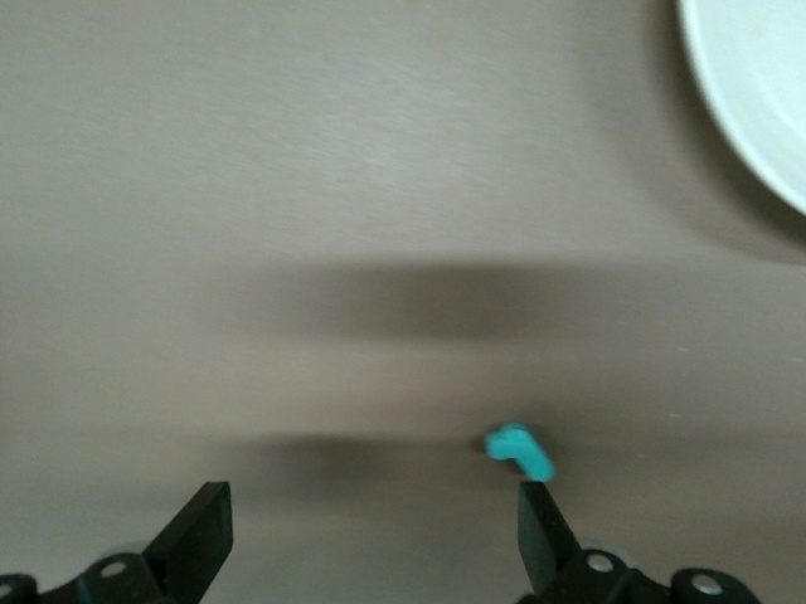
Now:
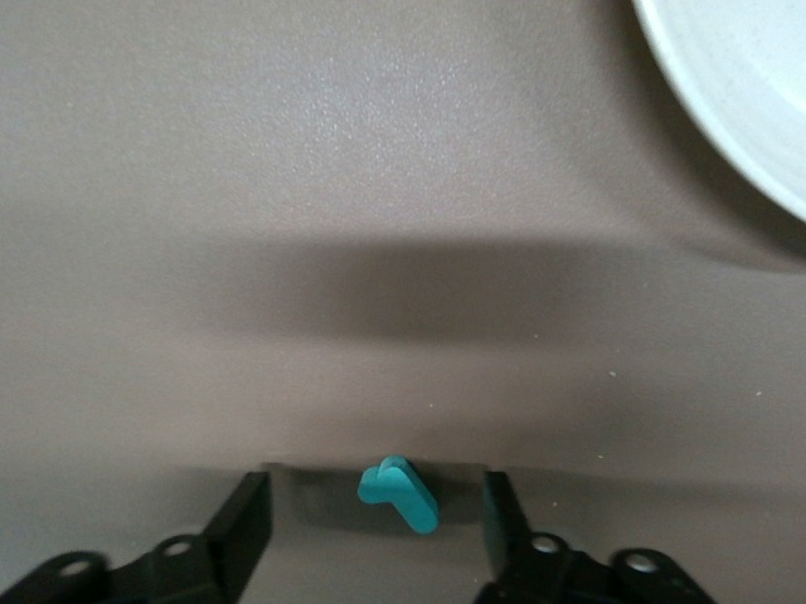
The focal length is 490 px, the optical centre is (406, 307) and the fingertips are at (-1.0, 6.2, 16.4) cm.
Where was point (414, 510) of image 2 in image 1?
[536, 463]
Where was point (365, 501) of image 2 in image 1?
[495, 457]
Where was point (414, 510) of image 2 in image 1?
[536, 463]
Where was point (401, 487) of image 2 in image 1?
[526, 446]
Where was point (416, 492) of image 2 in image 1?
[538, 449]
